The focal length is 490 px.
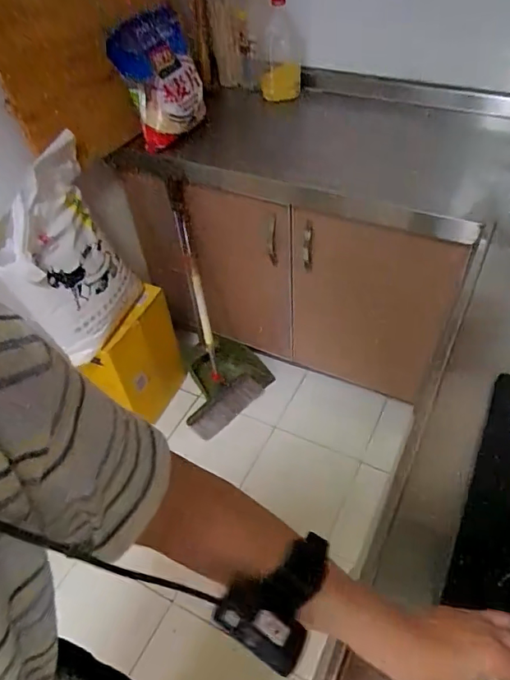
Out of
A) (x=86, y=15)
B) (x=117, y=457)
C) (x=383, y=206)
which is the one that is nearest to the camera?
(x=117, y=457)

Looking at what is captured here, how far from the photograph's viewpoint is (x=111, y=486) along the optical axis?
316 mm

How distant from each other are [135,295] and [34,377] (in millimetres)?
1190

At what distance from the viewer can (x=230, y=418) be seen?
5.482 ft

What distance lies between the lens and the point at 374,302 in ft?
4.509

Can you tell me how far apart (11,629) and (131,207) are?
1.369 m

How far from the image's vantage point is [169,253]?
5.082 ft

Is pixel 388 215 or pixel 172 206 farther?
pixel 172 206

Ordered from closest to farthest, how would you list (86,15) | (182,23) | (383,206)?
(383,206), (86,15), (182,23)

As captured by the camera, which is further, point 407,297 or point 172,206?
point 172,206

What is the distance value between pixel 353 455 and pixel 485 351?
508mm

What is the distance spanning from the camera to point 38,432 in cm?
25.8

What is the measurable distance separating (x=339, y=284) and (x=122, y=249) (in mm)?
737

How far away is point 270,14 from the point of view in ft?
4.704

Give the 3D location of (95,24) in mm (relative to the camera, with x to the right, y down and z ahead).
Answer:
(-410, -813, 1292)

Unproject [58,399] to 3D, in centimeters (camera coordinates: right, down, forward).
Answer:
(-10.8, 3.3, 27.1)

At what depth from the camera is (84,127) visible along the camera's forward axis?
134.2 centimetres

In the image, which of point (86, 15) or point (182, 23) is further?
point (182, 23)

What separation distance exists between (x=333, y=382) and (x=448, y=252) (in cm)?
70.3

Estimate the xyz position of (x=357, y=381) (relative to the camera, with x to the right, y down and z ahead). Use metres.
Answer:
(0.347, 0.142, 1.632)

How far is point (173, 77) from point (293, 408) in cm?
106.2

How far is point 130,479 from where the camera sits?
0.330 metres

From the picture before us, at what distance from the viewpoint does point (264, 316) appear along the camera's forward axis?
1.597 metres
